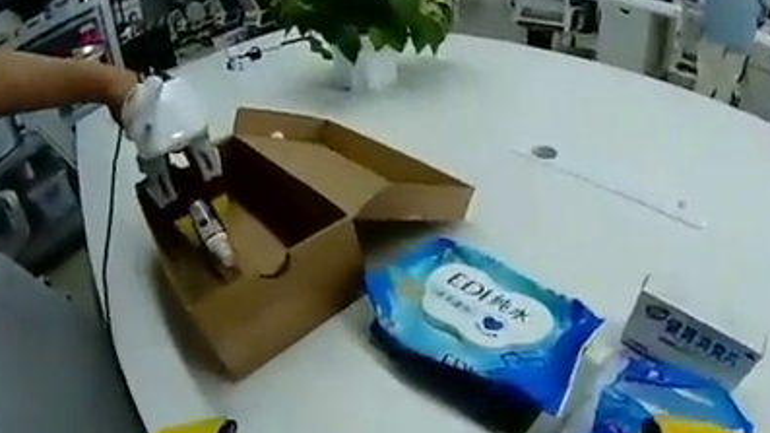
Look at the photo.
Of the two objects, the blue floral tissue pack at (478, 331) and the potted plant, the one with the shorter real length is the blue floral tissue pack.
From the camera's view, relative to the potted plant, the small white carton at (697, 334) is on the right.
Judged by distance to the camera, the potted plant versus the blue floral tissue pack is farther.
compared to the potted plant, the blue floral tissue pack is more to the right in this shot.
In distance from the camera, the small white carton at (697, 334) compared with the potted plant is closer.
Sliding the potted plant over to the blue floral tissue pack would move it in the image in this vertical direction: down.
